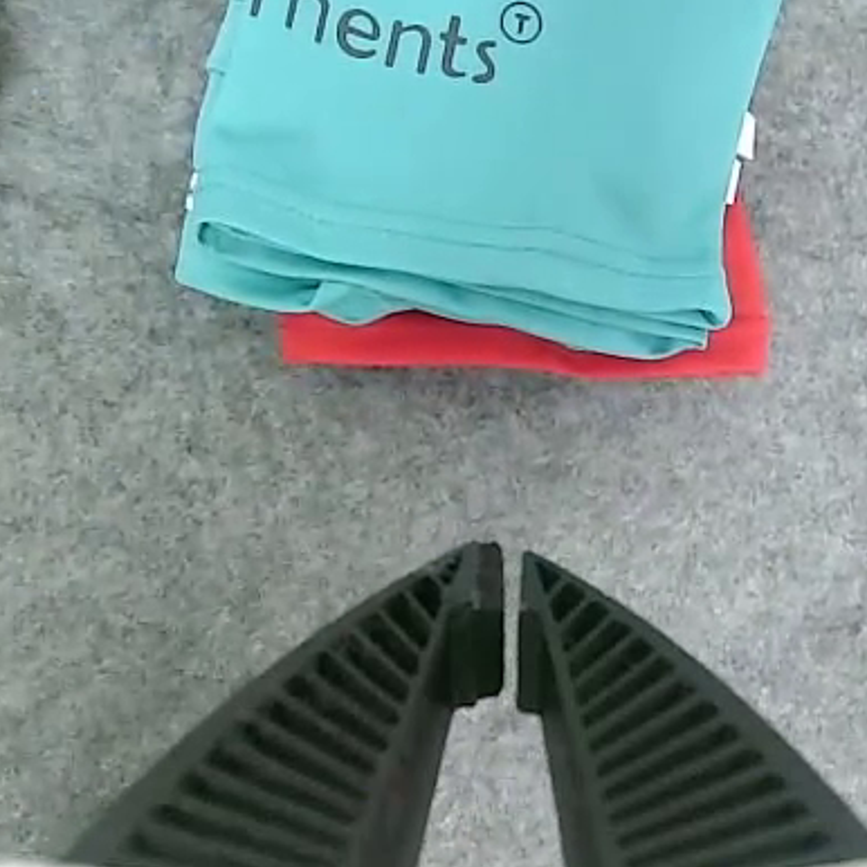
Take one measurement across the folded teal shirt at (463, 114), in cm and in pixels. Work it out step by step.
True size ≈ 14.7 cm
Edge pixels: (203, 106), (751, 123)
Size in pixels = √((751 - 203)² + (123 - 106)²) = 548 px
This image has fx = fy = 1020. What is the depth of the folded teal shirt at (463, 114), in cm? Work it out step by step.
Distance from the camera = focal length · true size / size in pixels = 1020 · 14.7 / 548 = 27.4 cm
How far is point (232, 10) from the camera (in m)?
0.264
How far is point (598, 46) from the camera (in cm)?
27.9
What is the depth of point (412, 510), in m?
0.301
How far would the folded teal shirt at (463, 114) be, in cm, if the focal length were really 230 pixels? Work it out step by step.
Distance from the camera = focal length · true size / size in pixels = 230 · 14.7 / 548 = 6.2 cm
